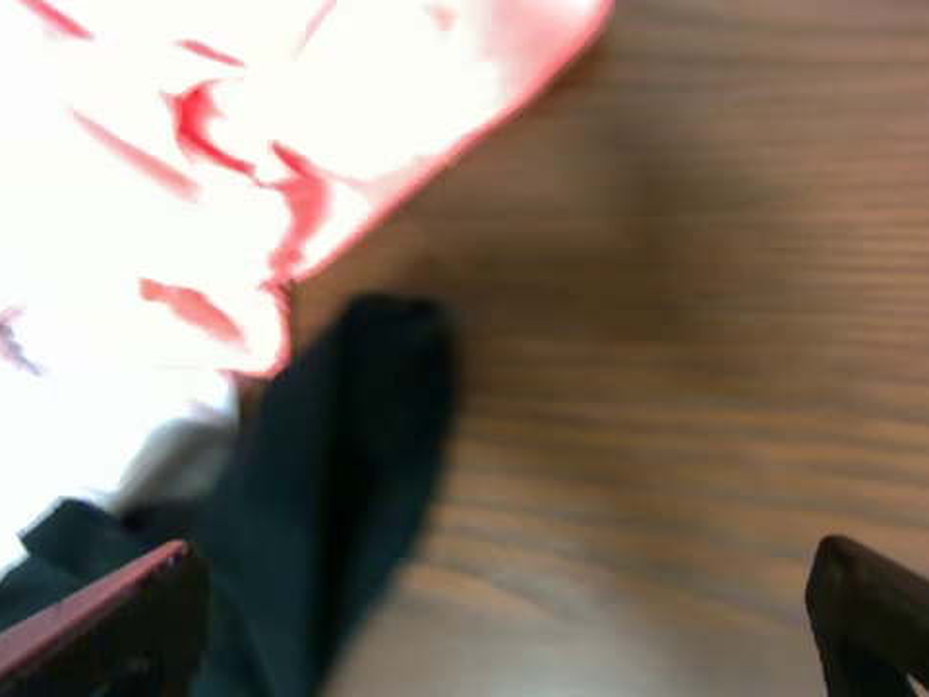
The distance from the fingertips to the black garment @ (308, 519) is 0.089 m.
